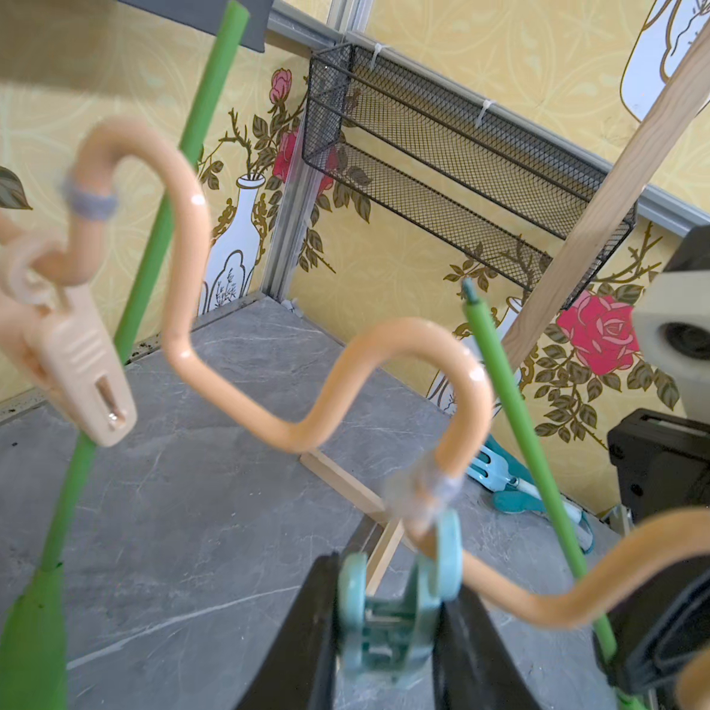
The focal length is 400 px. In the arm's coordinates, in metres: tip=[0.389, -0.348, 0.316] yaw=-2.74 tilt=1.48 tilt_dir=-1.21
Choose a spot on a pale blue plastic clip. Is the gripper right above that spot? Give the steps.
Pale blue plastic clip: pixel (425, 581)
Spot straight below the gripper: (379, 575)
Offset right in the picture ≈ 0.002 m
Offset up in the picture ≈ -0.010 m
Picture right, in the arm's axes = (cos(yaw), sin(yaw)) = (cos(-2.74), sin(-2.74)) = (-0.920, -0.391)
Picture up, in the arm's axes = (-sin(yaw), cos(yaw)) = (0.391, -0.920)
Move = offset right × picture right + offset up × picture up = 0.002 × (-0.920, -0.391) + (-0.010) × (0.391, -0.920) = (-0.006, 0.008) m
Goal = tip + move = (0.389, -0.348) + (-0.006, 0.008) = (0.383, -0.340) m
Length of the move = √((-0.006)² + 0.008²) = 0.010 m
Lined up (within 0.02 m)? 0.010 < 0.02, so yes
